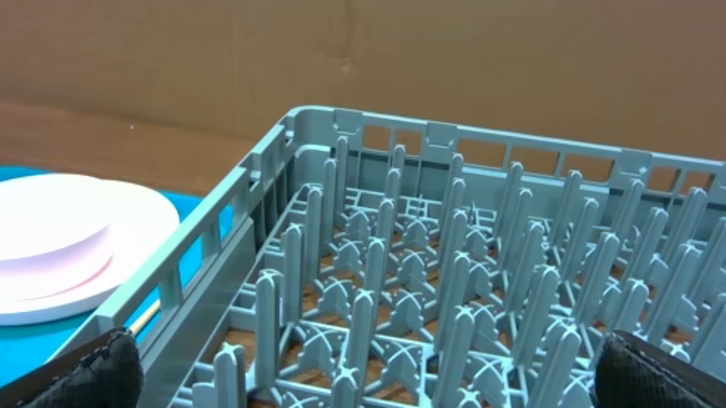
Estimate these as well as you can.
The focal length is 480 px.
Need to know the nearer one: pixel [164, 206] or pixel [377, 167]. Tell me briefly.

In the comparison between pixel [164, 206] and pixel [377, 167], the closer to the camera is pixel [164, 206].

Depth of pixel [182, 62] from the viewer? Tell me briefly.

Pixel [182, 62] appears at a camera distance of 62.2cm.

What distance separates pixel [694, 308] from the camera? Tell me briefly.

Looking through the camera, pixel [694, 308] is about 36.9cm away.

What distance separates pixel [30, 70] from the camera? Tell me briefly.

From the lens, pixel [30, 70] is about 68.3cm away.

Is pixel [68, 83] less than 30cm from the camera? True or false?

false

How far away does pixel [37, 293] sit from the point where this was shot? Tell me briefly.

From where the picture was taken, pixel [37, 293] is about 32.1cm away.

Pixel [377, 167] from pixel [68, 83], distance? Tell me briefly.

The 3D distance between pixel [377, 167] and pixel [68, 83] comes to 48.8cm.

